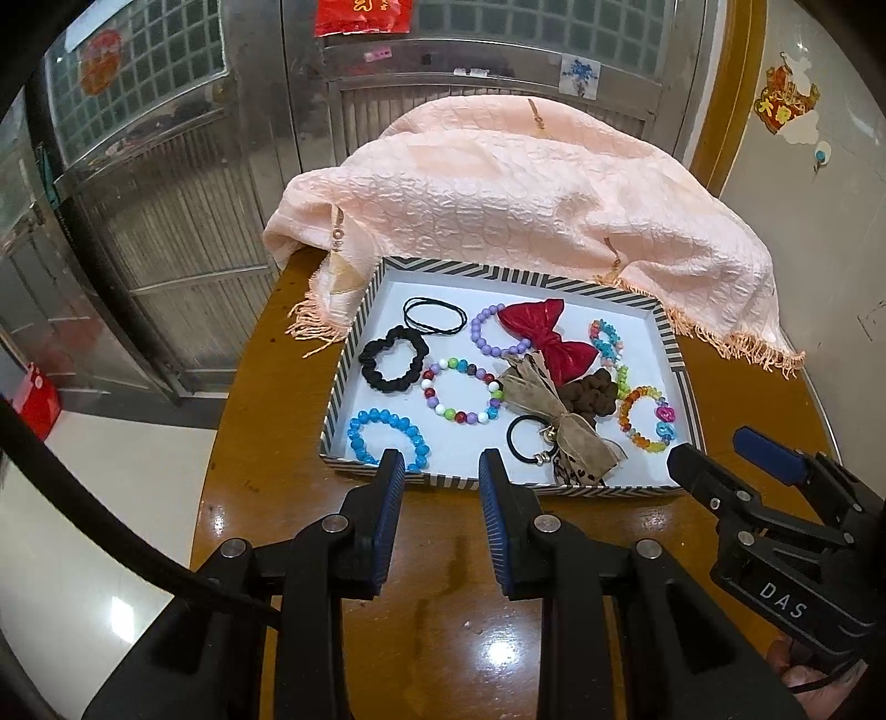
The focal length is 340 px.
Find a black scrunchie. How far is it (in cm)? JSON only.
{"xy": [398, 333], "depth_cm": 32.0}
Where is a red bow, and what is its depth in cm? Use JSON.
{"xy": [533, 321], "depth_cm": 32.4}
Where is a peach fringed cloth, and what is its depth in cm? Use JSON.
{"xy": [512, 181], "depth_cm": 33.7}
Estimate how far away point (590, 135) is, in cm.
42.2
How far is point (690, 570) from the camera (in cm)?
20.4
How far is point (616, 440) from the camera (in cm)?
27.9
